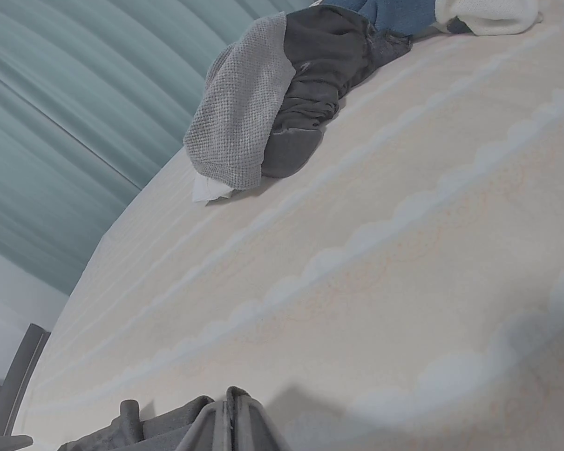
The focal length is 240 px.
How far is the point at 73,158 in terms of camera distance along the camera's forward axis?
1.228 metres

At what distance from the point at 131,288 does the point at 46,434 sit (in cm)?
32.2

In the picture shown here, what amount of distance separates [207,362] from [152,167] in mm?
1557

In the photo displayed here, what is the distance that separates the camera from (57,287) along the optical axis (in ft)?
5.625

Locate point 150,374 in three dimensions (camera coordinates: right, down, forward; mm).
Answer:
(-103, 118, 149)

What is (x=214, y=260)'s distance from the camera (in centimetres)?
20.6

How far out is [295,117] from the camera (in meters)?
0.228

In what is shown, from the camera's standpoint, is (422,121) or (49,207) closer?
(422,121)

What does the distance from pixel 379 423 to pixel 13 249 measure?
109.67 inches

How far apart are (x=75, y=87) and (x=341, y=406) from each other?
176.3 centimetres

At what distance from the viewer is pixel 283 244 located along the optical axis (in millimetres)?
165

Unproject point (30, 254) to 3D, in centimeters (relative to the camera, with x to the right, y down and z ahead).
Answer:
(-226.1, 13.9, 144.9)

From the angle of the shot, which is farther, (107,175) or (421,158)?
(107,175)

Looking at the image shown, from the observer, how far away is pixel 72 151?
120.1 cm

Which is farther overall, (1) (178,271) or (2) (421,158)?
(1) (178,271)

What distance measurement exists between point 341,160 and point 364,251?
9.3 centimetres

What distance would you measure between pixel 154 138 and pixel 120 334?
4.576 ft

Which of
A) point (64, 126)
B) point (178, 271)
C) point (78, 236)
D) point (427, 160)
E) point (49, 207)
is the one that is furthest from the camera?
point (78, 236)

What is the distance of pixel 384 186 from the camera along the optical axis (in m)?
0.147

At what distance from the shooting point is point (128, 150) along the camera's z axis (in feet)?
4.308

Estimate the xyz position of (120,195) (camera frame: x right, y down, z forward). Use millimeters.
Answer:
(-1084, -254, 1446)

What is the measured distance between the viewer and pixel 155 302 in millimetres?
221

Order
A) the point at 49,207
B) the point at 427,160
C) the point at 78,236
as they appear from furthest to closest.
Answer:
the point at 78,236, the point at 49,207, the point at 427,160
